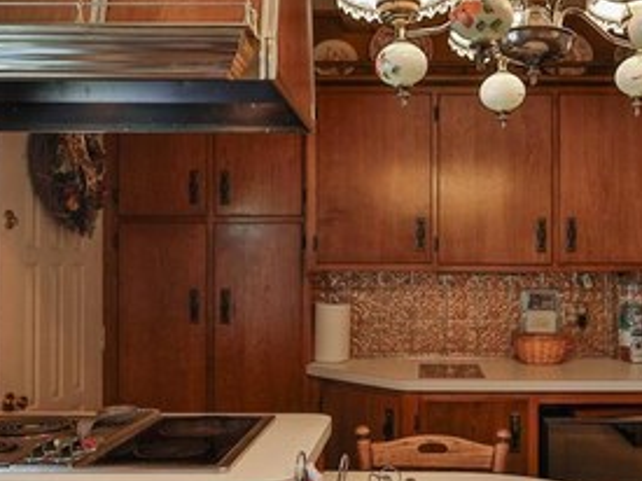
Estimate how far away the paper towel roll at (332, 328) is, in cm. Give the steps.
Opposite edges: (332, 301), (331, 363)
True size ~ 28.5 cm
Size in pixels = sqrt((332 - 331)**2 + (363 - 301)**2) = 62 px
Focal length ~ 760 px
Distance from the camera = focal length * true size / size in pixels = 760 * 28.5 / 62 = 349.4 cm
